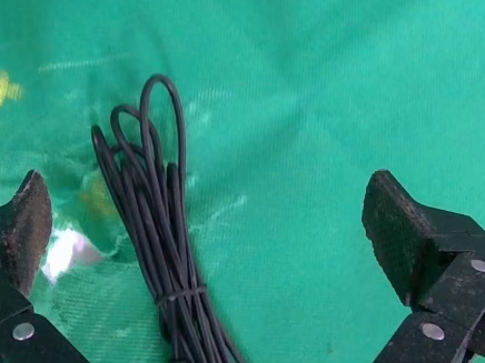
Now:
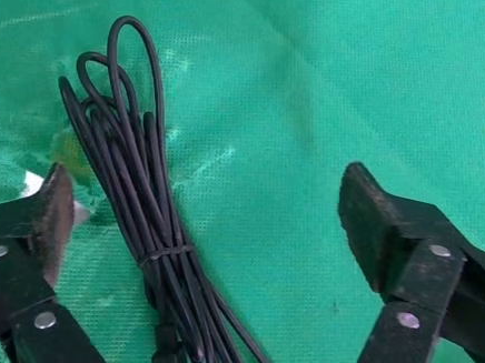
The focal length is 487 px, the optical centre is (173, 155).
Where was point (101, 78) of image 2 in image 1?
[130, 127]
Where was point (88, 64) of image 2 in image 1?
[120, 116]
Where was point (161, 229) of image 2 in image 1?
[179, 272]
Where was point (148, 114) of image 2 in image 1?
[171, 163]
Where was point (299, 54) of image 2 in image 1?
[310, 112]
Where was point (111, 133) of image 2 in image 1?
[138, 181]
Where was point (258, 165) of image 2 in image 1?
[268, 214]
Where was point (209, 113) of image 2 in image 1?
[226, 163]
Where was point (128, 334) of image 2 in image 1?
out of view
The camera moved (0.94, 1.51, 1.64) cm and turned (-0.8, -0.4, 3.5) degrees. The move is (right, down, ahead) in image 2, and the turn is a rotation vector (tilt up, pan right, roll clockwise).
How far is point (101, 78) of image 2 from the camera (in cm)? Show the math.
Same point in image 1: (130, 127)
Lens distortion: small
Corrected for the turn = (130, 127) rotated by (0.8, 0.4, -3.5) degrees = (132, 123)
Disparity in y = 123 − 78 = 45 px
Pixels from centre = 123 − 155 = -32 px
Depth = (focal length × move down − pixels from centre × move ahead) ÷ disparity = (487 × 1.51 − (-32) × 1.64) ÷ 45 = (735.37 − (-52.48)) ÷ 45 = 787.85 ÷ 45 = 17.5 cm
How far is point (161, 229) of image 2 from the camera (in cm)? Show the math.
Same point in image 1: (179, 272)
Lens distortion: small
Corrected for the turn = (179, 272) rotated by (0.8, 0.4, -3.5) degrees = (189, 264)
Disparity in y = 264 − 229 = 35 px
Pixels from centre = 264 − 155 = 109 px
Depth = (focal length × move down − pixels from centre × move ahead) ÷ disparity = (487 × 1.51 − 109 × 1.64) ÷ 35 = (735.37 − 178.76) ÷ 35 = 556.61 ÷ 35 = 15.9 cm
